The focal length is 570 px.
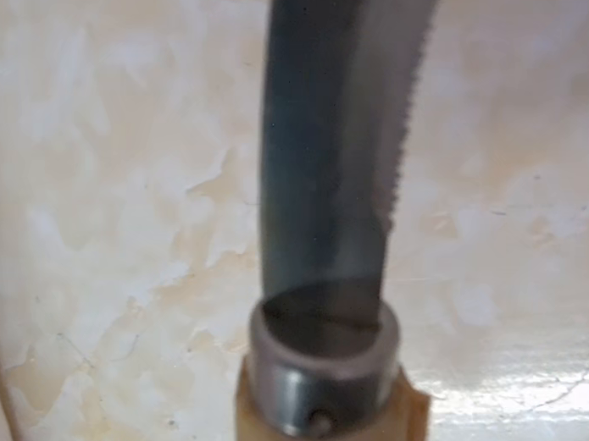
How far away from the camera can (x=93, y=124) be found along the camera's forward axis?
23.8cm

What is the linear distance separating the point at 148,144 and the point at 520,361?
0.512 feet

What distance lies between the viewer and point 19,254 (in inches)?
10.66

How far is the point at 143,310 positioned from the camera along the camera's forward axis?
0.812 feet

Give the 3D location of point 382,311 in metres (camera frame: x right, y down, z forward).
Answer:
(0.011, 0.011, 0.072)

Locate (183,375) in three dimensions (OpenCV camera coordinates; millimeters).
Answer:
(-47, 62, 245)

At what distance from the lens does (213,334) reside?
0.769 feet

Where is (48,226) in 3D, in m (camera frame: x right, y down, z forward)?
(-0.109, 0.003, 0.260)

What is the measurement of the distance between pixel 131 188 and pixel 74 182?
1.19 inches

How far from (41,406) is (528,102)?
0.26m

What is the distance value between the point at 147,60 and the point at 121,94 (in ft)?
0.06

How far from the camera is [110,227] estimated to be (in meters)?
0.24

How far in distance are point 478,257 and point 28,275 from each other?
0.668 ft

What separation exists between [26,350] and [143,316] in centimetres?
7.6

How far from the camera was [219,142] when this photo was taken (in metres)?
0.21

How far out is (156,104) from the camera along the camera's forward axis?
0.731ft

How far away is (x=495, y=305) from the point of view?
0.600 ft

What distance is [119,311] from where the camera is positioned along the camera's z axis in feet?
0.83
